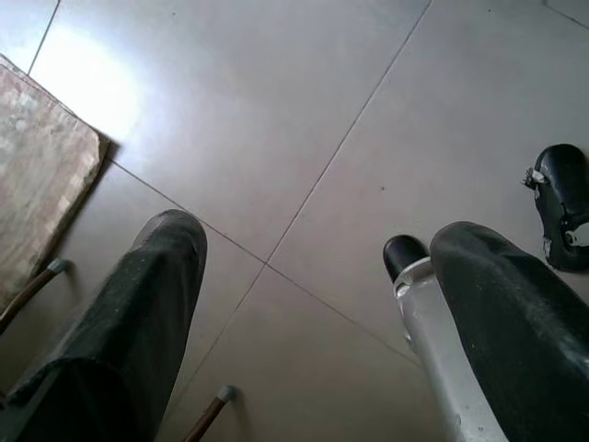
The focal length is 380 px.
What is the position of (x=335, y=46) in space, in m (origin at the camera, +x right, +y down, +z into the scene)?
(0.063, -0.293, 0.627)

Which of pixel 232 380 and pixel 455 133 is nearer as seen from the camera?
pixel 455 133

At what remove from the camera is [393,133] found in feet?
2.07

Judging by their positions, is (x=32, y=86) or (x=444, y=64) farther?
(x=32, y=86)

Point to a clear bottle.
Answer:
[433, 341]

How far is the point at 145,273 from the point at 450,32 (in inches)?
26.54

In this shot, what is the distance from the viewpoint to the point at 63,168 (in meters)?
0.72

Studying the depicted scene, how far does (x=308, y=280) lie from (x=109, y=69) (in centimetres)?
53.6

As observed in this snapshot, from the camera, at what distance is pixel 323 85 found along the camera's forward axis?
0.64m

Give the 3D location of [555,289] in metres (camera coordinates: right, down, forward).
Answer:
(0.044, 0.012, 0.064)

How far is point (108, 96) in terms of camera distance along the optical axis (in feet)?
2.28

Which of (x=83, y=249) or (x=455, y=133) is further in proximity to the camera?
(x=83, y=249)

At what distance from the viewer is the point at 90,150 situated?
0.71 m

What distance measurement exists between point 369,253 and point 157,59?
0.52 metres

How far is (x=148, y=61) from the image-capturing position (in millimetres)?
677

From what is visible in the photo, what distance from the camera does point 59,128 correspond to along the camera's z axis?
0.71m

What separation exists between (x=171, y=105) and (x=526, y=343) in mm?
711

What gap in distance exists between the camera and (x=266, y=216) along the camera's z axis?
0.68 meters
